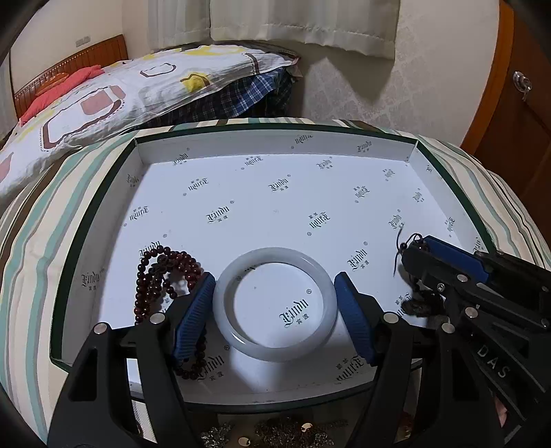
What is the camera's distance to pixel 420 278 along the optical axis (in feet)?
0.34

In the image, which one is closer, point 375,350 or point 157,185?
point 375,350

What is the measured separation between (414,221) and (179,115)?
0.58 m

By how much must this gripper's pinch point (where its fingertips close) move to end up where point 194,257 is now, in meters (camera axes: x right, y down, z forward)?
(-0.054, -0.011, 0.002)

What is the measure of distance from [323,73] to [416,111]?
1.250ft

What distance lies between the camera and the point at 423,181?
206mm

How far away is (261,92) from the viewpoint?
0.59m

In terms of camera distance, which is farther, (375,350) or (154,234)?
(154,234)

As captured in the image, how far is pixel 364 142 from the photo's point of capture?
208 mm

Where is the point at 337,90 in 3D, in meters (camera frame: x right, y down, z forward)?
(0.241, -0.515, 0.689)

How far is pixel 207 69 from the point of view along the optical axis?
48.6cm

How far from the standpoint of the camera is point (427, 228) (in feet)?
0.53

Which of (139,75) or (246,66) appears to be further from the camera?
(246,66)

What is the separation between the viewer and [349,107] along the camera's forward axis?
70.8 centimetres

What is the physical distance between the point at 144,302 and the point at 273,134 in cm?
17.9

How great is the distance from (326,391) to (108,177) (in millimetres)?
216

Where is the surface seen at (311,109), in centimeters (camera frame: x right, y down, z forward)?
(15.4, -49.1, 81.9)

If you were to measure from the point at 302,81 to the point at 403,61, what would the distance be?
16.82 inches

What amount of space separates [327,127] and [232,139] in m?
0.10

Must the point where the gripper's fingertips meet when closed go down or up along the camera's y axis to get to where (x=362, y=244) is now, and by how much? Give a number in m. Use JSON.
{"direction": "up", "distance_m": 0.019}

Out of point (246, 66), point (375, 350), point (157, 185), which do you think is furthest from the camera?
point (246, 66)

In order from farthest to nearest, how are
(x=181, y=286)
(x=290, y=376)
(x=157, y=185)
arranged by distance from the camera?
1. (x=157, y=185)
2. (x=181, y=286)
3. (x=290, y=376)

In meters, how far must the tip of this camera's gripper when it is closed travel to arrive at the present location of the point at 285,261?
0.01

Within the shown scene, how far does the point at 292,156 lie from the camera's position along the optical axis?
0.21 metres

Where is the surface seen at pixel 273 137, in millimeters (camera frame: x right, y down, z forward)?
(-2, -83, 196)

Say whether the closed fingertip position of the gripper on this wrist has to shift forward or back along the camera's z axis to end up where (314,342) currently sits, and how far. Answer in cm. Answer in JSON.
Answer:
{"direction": "back", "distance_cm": 3.1}

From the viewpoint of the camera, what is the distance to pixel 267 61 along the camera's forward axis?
599 mm
